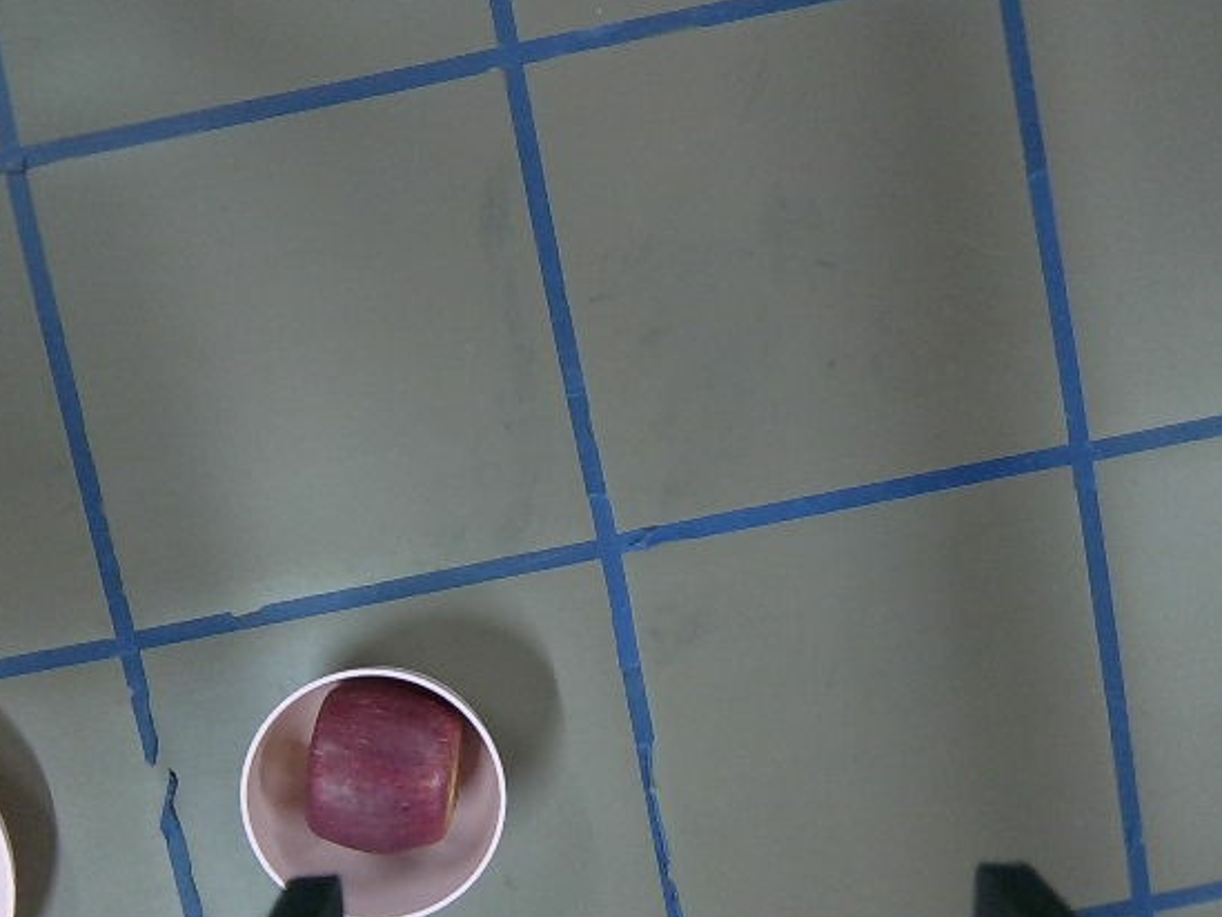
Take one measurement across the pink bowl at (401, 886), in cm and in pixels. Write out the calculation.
Actual size ≈ 12.2 cm
Opposite edges: (259, 732), (493, 852)
Apparent size = sqrt((493 - 259)^2 + (852 - 732)^2) = 263 px
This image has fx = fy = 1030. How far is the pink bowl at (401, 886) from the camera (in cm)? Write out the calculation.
Depth = focal length * actual size / apparent size = 1030 * 12.2 / 263 = 47.8 cm
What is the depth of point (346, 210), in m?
0.495
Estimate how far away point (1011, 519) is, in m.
0.509
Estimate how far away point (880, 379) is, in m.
0.503
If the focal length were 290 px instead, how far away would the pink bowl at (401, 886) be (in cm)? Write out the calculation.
Depth = focal length * actual size / apparent size = 290 * 12.2 / 263 = 13.5 cm
